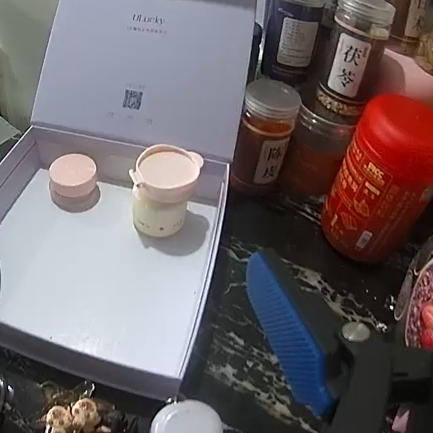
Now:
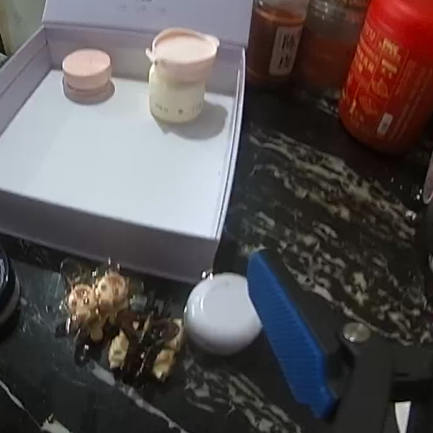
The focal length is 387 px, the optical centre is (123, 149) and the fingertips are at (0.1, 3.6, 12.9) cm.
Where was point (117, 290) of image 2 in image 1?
[88, 414]
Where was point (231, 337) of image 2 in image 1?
out of view
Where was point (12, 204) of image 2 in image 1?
out of view
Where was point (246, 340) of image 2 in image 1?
out of view
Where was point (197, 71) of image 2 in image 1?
[178, 194]
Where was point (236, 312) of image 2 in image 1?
out of view
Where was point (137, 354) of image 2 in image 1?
out of view
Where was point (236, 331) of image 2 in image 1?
out of view
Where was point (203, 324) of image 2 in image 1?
out of view
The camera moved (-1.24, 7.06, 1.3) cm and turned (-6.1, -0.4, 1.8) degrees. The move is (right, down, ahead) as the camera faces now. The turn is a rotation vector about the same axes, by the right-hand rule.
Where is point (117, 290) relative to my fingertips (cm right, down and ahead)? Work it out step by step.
Same point in image 1: (88, 414)
Lens distortion: too large to triangulate
Estimated depth: about 21.6 cm
Right of the camera: about -0.4 cm
Down from the camera: about 8.3 cm
Offset = (right, down, depth) - fingertips = (-0.4, 8.3, 21.6) - (0.1, 3.6, 12.9) = (-0.5, 4.7, 8.7) cm
Between the fingers? no
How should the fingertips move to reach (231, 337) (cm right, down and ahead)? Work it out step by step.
Same point in image 1: out of view, so can't triangulate
Estimated depth: about 19.8 cm
Right of the camera: about 6.2 cm
Down from the camera: about 10.9 cm
Offset = (right, down, depth) - fingertips = (6.2, 10.9, 19.8) - (0.1, 3.6, 12.9) = (6.1, 7.3, 6.9) cm
Between the fingers? no
